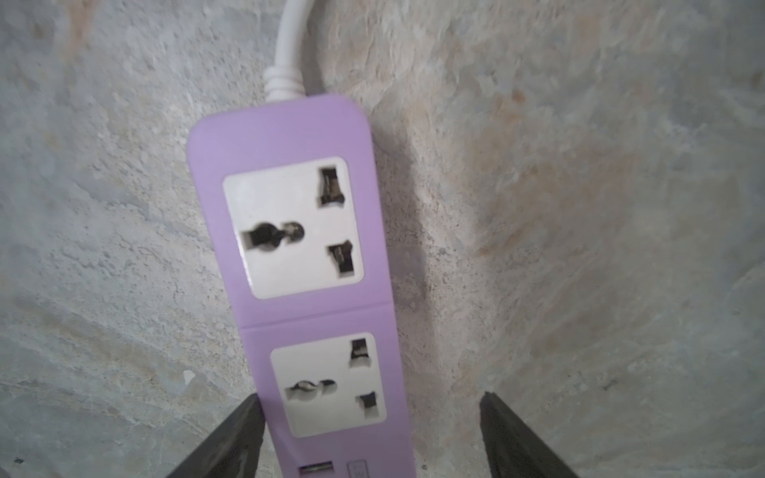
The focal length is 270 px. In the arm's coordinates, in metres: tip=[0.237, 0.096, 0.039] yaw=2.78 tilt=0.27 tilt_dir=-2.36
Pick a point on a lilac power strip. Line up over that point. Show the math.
Lilac power strip: at (309, 294)
Going straight down, the gripper lands at: (373, 406)
Error right in the image ≈ -0.019 m
Error up in the image ≈ 0.043 m
Image right, in the arm's axes = (cos(yaw), sin(yaw)) = (cos(2.78), sin(2.78)) = (-0.935, 0.354)
Image up, in the arm's axes = (-sin(yaw), cos(yaw)) = (-0.354, -0.935)
Move = error right × image right + error up × image up = -0.019 × (-0.935, 0.354) + 0.043 × (-0.354, -0.935) = (0.003, -0.047) m
Goal = tip + move = (0.237, 0.096) + (0.003, -0.047) = (0.240, 0.049) m
Distance to move = √(0.003² + (-0.047)²) = 0.047 m
Already lined up (within 0.02 m)? 0.047 ≥ 0.02, so no
